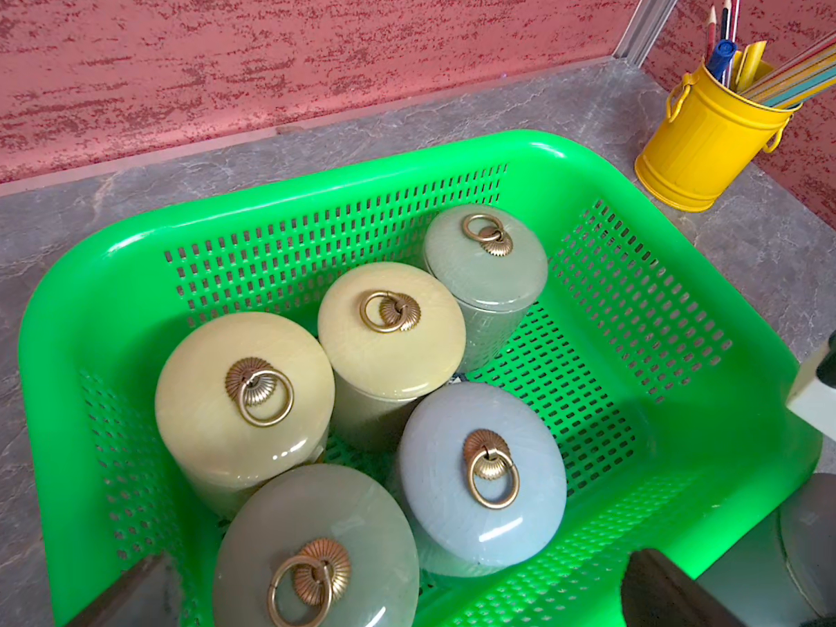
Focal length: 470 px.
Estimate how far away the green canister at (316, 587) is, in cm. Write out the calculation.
True size ≈ 7.8 cm
Edge pixels: (215, 578), (417, 597)
Apparent size = sqrt((417 - 215)^2 + (597 - 578)^2) = 203 px
Distance from the camera = focal length * true size / apparent size = 470 * 7.8 / 203 = 18.1 cm
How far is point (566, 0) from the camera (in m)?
0.58
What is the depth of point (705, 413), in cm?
30.2
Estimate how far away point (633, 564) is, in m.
0.09
